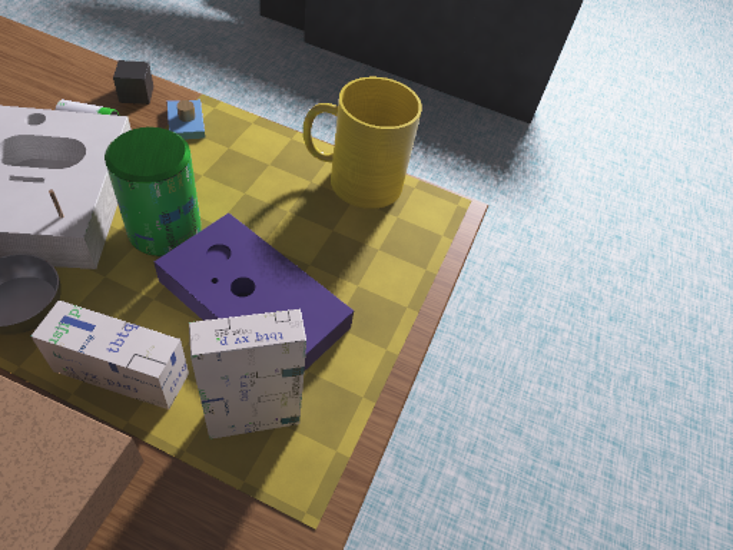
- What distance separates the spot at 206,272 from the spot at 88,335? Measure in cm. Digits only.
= 12
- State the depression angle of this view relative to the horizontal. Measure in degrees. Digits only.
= 52
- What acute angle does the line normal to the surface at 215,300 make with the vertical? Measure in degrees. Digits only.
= 0
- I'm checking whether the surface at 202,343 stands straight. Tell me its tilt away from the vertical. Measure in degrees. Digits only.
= 90
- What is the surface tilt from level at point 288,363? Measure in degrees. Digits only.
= 90
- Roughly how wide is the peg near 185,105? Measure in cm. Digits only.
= 2
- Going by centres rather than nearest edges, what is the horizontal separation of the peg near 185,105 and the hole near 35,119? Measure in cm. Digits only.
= 16
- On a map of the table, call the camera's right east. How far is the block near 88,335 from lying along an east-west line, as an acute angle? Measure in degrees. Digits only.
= 16
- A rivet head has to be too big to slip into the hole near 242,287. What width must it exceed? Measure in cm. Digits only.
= 2
